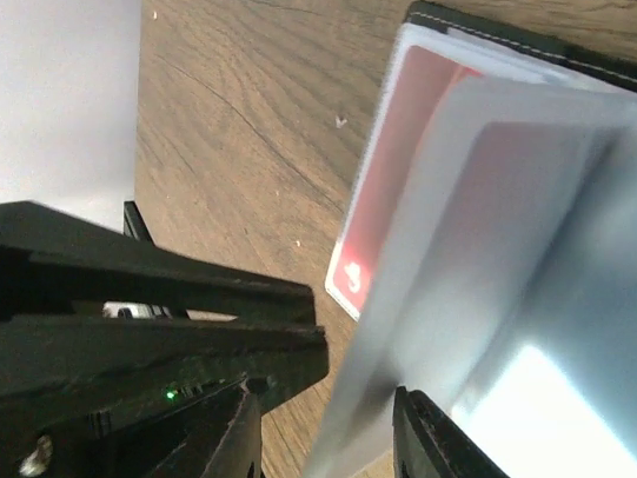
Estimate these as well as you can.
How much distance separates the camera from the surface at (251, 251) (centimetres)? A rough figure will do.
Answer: 26
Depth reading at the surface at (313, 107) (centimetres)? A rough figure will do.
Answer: 20
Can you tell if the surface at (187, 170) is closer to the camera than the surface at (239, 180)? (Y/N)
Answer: N
